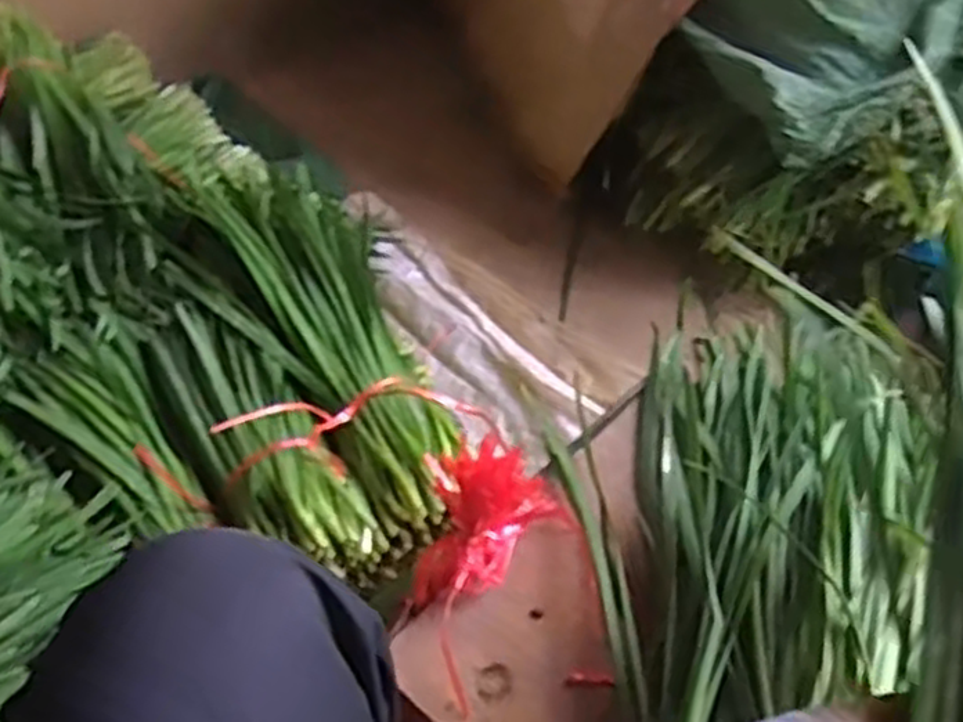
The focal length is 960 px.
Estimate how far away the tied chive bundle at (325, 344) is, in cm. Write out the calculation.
Endpoints: (219, 182), (420, 532)
Physical span ≈ 33.5 cm
Span in pixels = √((420 - 219)² + (532 - 182)²) = 404 px
Depth = focal length × physical span / span in pixels = 960 × 33.5 / 404 = 79.6 cm
